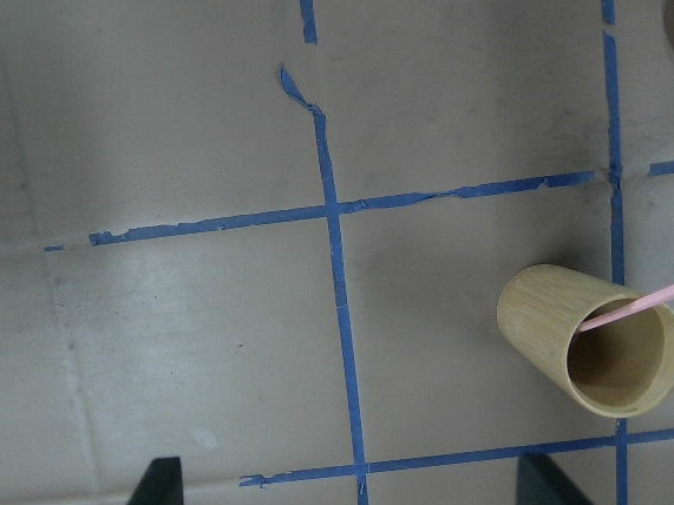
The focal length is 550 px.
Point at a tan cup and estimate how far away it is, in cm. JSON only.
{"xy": [619, 367], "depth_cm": 39.8}
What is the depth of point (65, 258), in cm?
47.2
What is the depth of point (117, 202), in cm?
46.4
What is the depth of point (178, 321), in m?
0.481
